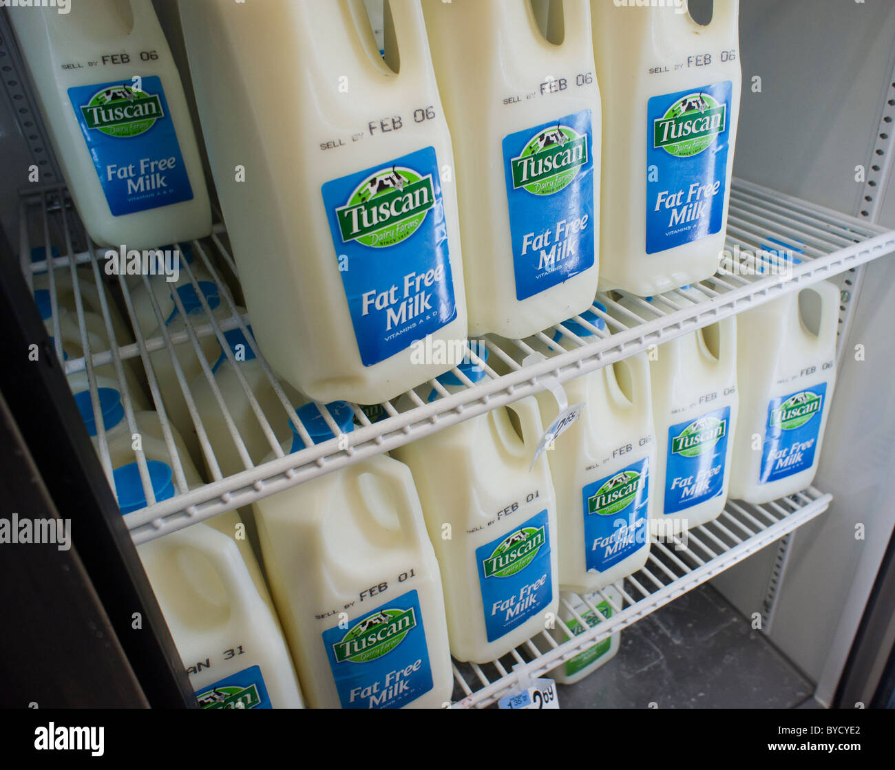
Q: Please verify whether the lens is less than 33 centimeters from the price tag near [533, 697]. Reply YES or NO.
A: NO
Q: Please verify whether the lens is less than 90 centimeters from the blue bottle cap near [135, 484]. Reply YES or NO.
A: YES
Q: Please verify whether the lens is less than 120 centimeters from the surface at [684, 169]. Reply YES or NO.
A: YES
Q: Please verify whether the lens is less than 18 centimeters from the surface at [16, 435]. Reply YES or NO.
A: NO
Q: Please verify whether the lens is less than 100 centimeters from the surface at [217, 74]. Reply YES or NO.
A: YES
